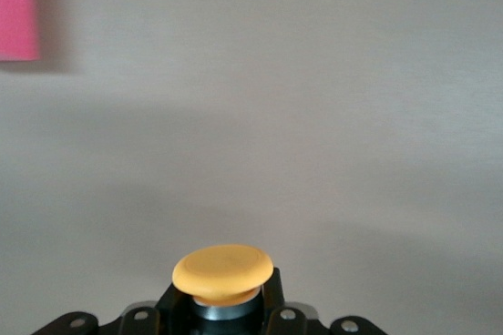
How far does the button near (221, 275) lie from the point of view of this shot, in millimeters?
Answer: 121 mm
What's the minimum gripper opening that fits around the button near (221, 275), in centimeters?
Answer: 3.6 cm
